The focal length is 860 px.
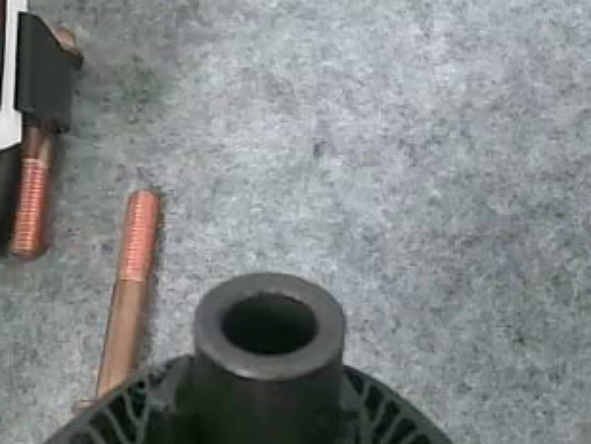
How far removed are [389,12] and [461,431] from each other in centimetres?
13.4

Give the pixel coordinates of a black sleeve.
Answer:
[262, 360]

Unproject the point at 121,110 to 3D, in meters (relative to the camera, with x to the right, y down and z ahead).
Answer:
(-0.057, -0.036, 0.284)

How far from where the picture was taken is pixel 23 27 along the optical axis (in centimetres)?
22.7

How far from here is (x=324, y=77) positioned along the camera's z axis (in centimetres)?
27.4

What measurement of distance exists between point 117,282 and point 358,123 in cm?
8.7

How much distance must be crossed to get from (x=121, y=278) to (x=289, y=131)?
0.069 meters

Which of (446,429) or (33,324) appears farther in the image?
(33,324)

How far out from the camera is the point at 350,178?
0.260 metres

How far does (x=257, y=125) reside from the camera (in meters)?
0.272

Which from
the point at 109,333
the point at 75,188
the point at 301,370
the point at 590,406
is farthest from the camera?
the point at 75,188

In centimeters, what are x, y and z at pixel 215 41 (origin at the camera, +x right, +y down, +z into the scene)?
(-2.6, -6.0, 28.7)

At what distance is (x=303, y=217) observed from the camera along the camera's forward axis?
0.258 metres

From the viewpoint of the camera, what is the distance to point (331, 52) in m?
0.277

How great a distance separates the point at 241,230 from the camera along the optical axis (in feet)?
0.854

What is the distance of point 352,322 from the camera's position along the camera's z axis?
24.4 cm

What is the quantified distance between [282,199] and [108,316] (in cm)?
6.2

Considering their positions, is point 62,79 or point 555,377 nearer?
point 555,377
